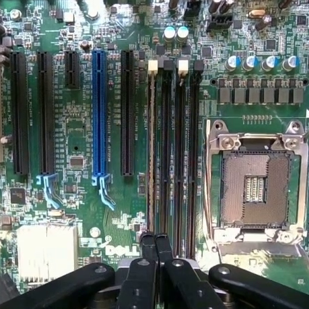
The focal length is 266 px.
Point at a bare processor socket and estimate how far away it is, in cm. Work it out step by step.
Pixel: (256, 187)
Edges: (254, 227), (256, 151)
Span in the image = √((256 − 254)² + (227 − 151)²) = 76 px
Real span ≈ 5.7 cm
Distance from the camera = focal length × real span ÷ span in the image = 266 × 5.7 ÷ 76 = 19.9 cm
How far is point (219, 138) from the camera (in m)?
0.194
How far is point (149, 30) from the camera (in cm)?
19.3
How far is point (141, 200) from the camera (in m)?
0.203
